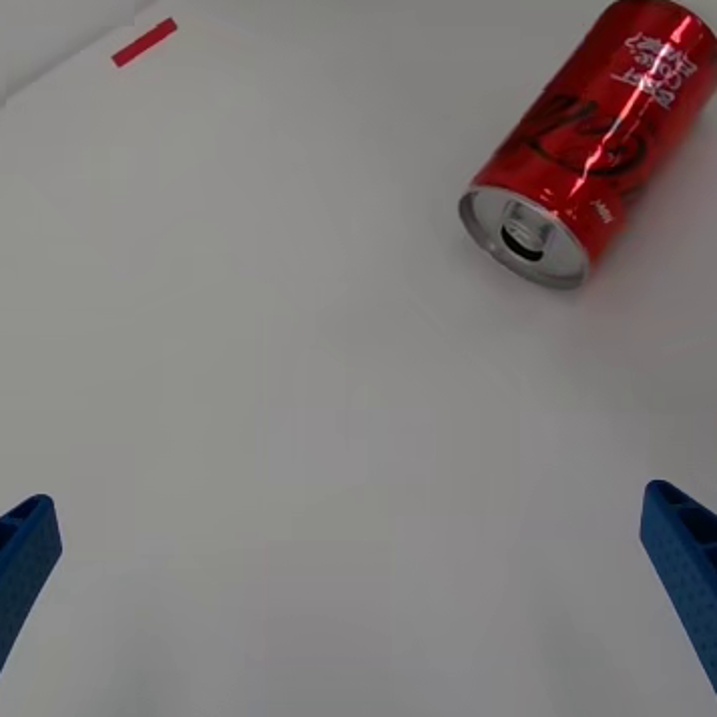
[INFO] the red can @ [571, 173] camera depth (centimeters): 25.5
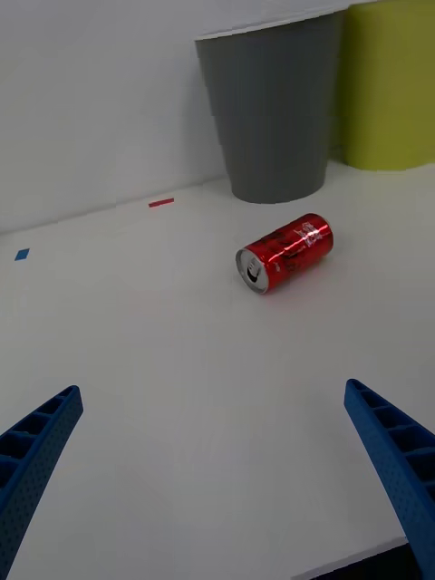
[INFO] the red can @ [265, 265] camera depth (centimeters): 35.7
